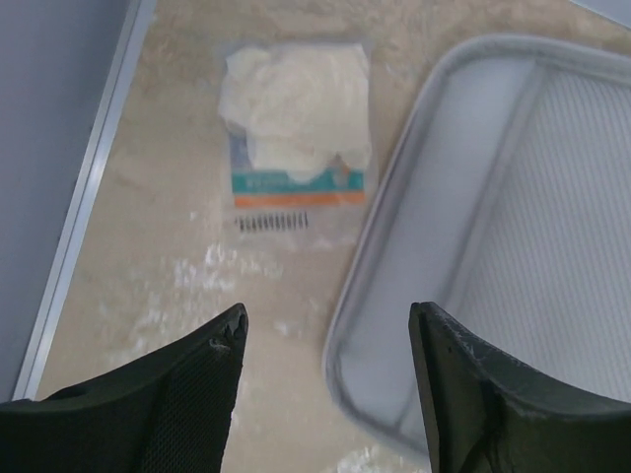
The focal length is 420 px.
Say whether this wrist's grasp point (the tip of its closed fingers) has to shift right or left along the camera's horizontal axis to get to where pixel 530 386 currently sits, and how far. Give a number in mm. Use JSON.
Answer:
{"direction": "right", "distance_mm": 32}

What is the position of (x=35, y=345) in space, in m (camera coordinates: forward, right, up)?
(0.276, -0.171, -0.067)

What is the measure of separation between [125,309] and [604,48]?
34.9 centimetres

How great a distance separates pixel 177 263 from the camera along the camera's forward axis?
0.270 metres

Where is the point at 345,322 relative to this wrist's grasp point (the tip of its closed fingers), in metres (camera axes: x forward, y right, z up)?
(0.115, 0.011, -0.027)

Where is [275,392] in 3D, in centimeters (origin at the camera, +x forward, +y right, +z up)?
(27.9, -2.5, -10.2)

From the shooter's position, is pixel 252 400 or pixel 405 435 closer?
pixel 405 435

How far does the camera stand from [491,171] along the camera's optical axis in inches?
9.23

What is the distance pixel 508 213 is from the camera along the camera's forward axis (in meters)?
0.231

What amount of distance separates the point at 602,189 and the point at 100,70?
29.3 cm

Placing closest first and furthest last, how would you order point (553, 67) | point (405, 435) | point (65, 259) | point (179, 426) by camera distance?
1. point (179, 426)
2. point (553, 67)
3. point (405, 435)
4. point (65, 259)

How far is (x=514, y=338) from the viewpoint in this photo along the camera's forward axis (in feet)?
0.746

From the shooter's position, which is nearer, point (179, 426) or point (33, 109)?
point (179, 426)

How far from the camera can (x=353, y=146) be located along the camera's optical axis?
0.867 ft

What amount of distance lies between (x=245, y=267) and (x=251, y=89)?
10.9 centimetres

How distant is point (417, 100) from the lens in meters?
0.255

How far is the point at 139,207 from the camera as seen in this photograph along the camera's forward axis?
26.6 centimetres

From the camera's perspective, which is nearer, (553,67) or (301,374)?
(553,67)

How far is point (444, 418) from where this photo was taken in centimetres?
11.4

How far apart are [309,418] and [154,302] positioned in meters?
0.125

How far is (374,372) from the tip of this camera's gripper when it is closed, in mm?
121

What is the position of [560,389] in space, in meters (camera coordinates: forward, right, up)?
(0.073, 0.045, -0.028)

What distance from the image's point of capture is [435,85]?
25.0cm

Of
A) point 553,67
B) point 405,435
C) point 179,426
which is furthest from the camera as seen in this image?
point 405,435

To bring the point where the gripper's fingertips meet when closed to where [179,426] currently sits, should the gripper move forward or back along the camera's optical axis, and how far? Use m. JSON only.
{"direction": "back", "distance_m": 0.057}

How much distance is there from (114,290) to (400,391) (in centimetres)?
18.4

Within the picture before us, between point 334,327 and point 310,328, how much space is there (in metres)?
0.018
